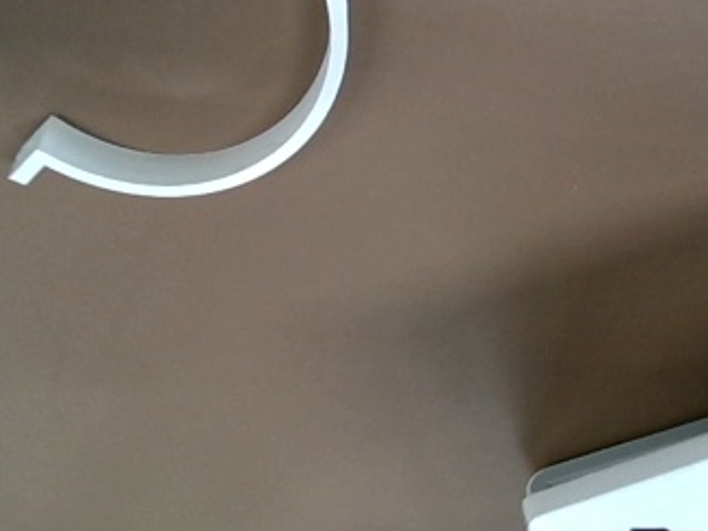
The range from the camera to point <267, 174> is 40.9 centimetres.
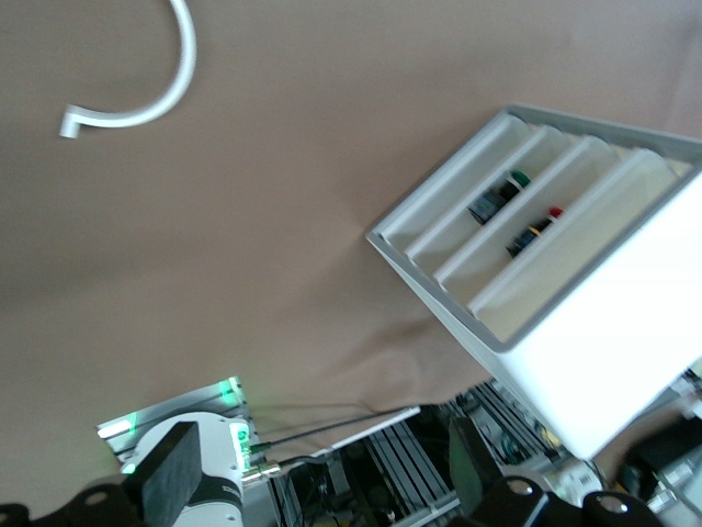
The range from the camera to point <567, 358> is 42.1 centimetres.
